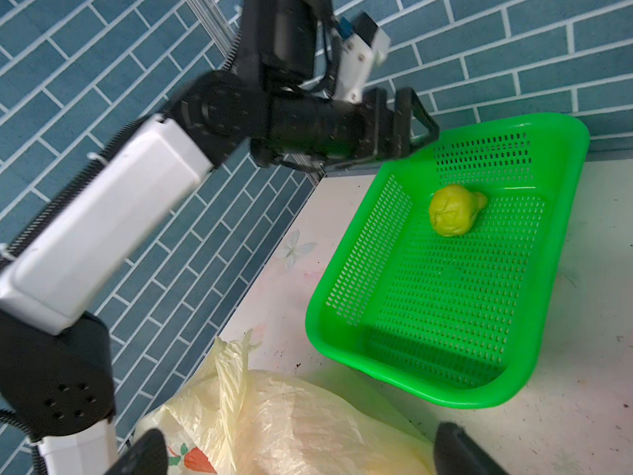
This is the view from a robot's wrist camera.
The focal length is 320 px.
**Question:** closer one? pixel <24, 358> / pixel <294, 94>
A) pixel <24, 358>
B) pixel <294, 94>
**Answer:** A

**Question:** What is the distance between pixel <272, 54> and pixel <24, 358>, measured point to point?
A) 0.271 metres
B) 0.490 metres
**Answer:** A

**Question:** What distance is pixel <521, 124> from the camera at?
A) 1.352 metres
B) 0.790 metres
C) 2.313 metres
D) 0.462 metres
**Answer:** D

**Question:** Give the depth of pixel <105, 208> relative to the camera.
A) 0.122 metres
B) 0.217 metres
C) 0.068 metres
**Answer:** B

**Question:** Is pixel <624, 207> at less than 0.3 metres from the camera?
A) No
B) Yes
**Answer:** A

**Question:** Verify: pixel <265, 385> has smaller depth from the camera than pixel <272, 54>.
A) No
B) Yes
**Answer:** A

